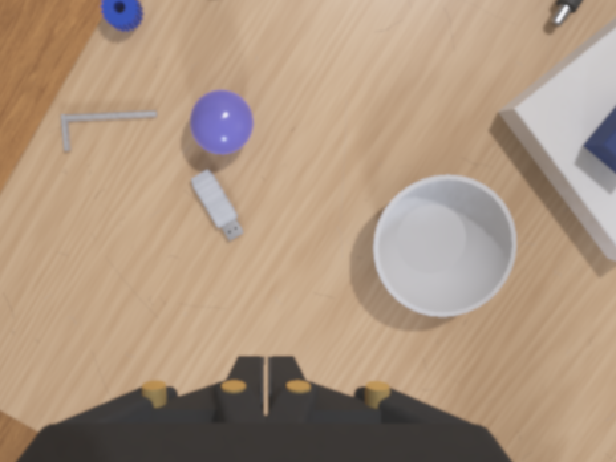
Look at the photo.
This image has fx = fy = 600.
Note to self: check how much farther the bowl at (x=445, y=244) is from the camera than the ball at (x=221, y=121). about 2.4 inches
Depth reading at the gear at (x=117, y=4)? about 15.4 inches
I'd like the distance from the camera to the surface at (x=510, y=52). about 16.9 inches
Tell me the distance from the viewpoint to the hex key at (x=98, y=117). about 16.1 inches
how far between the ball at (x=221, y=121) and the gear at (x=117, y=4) about 4.3 inches
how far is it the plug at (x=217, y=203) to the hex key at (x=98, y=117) about 4.0 inches
